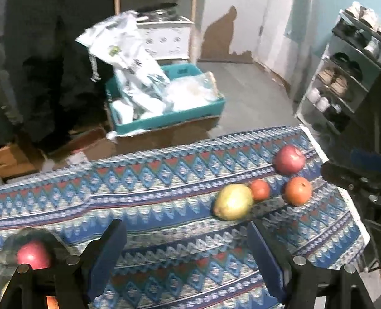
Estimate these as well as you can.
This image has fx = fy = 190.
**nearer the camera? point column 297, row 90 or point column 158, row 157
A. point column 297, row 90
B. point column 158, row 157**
B

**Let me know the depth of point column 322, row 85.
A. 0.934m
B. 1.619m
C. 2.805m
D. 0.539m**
A

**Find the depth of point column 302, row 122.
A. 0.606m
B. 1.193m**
B

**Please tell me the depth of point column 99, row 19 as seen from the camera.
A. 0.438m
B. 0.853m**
A

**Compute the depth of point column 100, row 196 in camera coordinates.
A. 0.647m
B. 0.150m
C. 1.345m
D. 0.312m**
D

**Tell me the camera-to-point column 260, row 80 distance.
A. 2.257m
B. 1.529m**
B

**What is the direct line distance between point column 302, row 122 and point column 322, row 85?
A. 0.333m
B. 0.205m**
A

